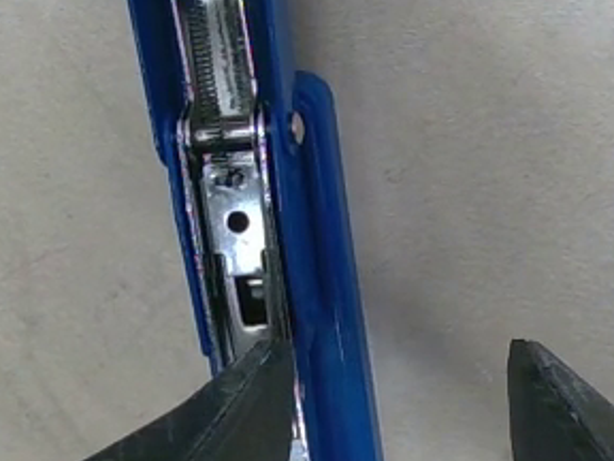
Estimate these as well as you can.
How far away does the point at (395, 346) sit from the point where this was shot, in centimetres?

19

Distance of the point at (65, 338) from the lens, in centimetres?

20

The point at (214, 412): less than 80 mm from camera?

no

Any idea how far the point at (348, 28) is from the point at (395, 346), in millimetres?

70

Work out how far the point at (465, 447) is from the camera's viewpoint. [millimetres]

193

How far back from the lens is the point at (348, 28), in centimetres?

17

